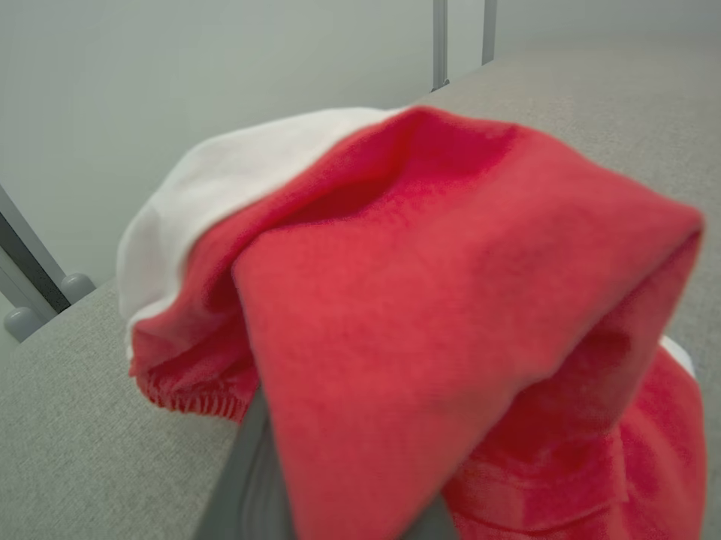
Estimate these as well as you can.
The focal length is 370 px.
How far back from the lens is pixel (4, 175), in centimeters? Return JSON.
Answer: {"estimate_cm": 40.5}
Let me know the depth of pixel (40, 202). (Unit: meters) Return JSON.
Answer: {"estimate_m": 0.445}
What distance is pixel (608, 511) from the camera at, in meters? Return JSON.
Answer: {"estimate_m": 0.105}
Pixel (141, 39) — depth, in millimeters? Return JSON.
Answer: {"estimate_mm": 473}
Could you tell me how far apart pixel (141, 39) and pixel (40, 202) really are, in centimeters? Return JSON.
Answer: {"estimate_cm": 26.4}
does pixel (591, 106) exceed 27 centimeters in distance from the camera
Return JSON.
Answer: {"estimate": true}
